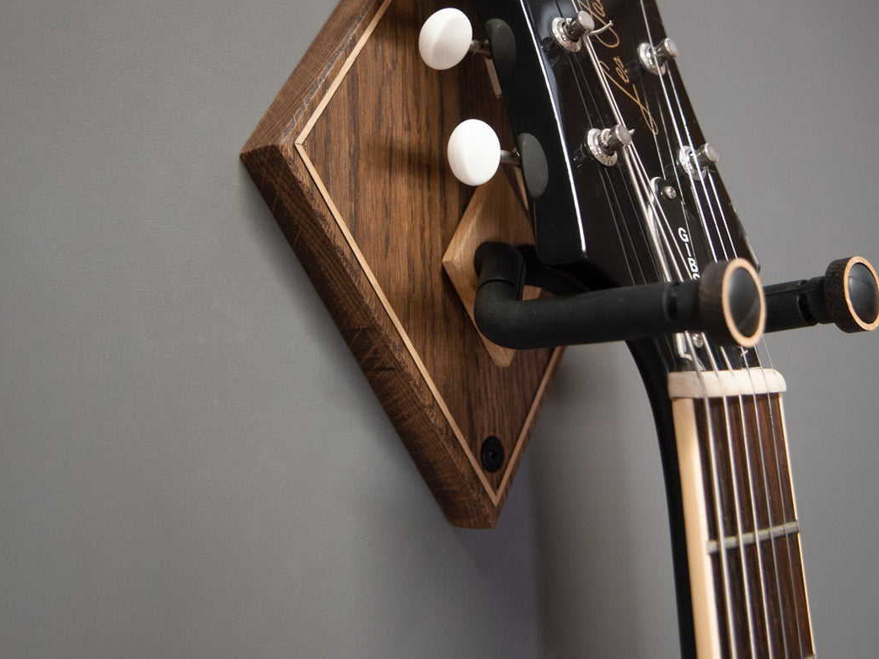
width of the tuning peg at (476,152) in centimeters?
1.6 centimetres
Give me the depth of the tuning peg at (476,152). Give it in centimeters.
34.2 centimetres
